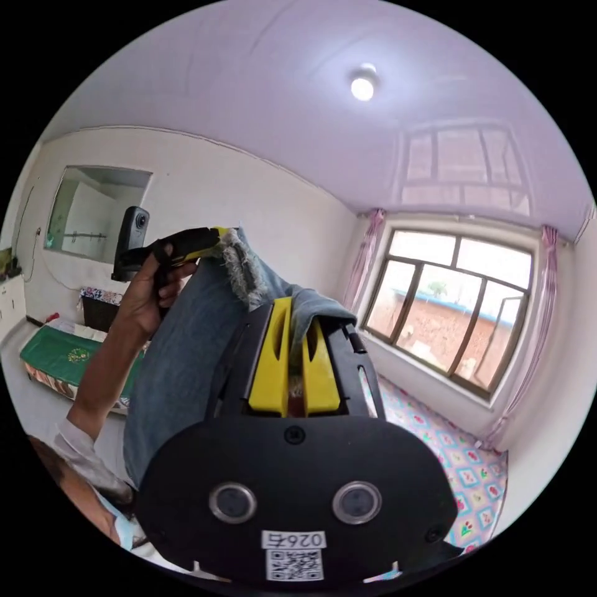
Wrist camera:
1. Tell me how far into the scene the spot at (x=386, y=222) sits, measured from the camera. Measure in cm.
287.2 cm.
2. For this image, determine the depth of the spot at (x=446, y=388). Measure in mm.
1556 mm.
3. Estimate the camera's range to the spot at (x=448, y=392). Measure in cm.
153.0 cm.
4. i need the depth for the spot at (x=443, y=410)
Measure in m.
1.504 m.
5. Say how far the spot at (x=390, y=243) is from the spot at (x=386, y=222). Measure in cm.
40.7 cm.
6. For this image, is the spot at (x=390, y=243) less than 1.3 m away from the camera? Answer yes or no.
No.
